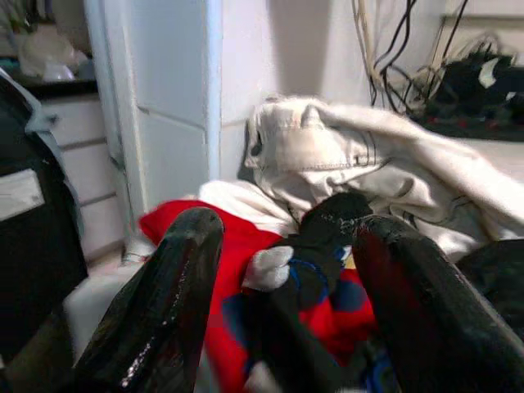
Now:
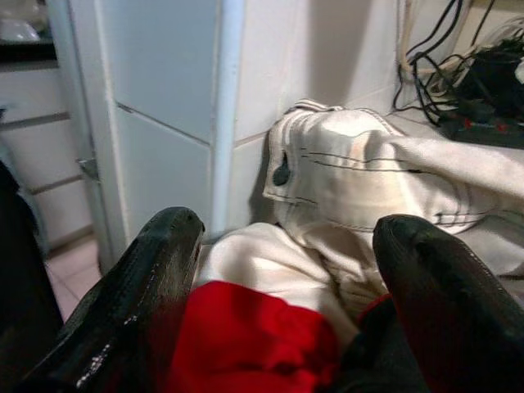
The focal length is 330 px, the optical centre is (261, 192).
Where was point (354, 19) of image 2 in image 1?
[315, 38]
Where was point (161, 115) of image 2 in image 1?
[170, 111]
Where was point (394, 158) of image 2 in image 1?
[319, 119]
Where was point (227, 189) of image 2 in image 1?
[217, 162]
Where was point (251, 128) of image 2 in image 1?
[235, 115]
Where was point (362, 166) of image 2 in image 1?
[299, 127]
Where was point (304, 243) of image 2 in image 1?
[273, 195]
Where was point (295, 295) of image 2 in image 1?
[264, 225]
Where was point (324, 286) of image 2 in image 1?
[287, 223]
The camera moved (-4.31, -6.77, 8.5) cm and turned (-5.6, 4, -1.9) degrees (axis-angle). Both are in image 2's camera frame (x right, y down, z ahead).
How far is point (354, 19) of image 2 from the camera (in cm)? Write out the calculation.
Same point in image 1: (315, 38)
Lens distortion: small
Corrected for the turn = (315, 38) rotated by (5.6, -4, 1.9) degrees = (300, 0)
Disparity in x = 300 − 354 = -54 px
Pixels from centre = 300 − 261 = 39 px
Depth = (focal length × move right − pixels from centre × move ahead) ÷ disparity = (330 × (-4.31) − 39 × 8.5) ÷ (-54) = (-1422.3 − 331.5) ÷ (-54) = -1753.8 ÷ (-54) = 32.5 cm
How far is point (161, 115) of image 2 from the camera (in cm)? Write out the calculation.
Same point in image 1: (170, 111)
Lens distortion: small
Corrected for the turn = (170, 111) rotated by (5.6, -4, 1.9) degrees = (145, 70)
Disparity in y = 70 − 115 = -45 px
Pixels from centre = 70 − 192 = -122 px
Depth = (focal length × move down − pixels from centre × move ahead) ÷ disparity = (330 × (-6.77) − (-122) × 8.5) ÷ (-45) = (-2234.1 − (-1037)) ÷ (-45) = -1197.1 ÷ (-45) = 26.6 cm
